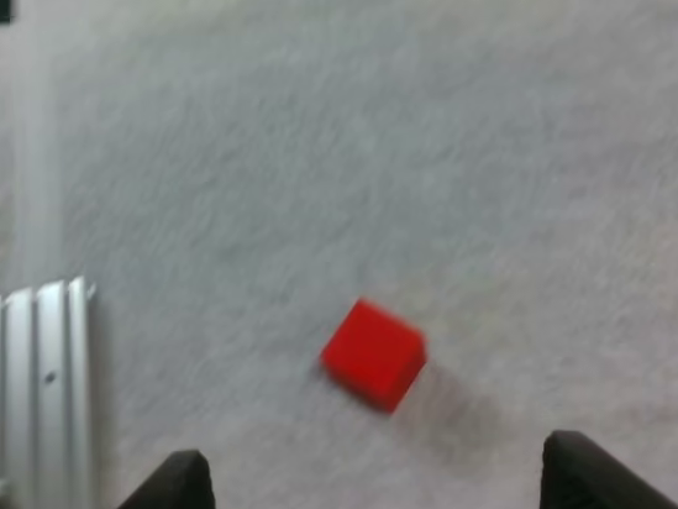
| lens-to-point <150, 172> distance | 0.494 m. |
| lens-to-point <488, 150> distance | 0.460 m. |
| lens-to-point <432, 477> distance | 0.381 m. |
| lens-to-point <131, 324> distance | 0.445 m. |
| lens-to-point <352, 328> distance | 0.381 m. |
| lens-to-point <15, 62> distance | 0.559 m. |
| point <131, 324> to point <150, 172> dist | 0.106 m. |
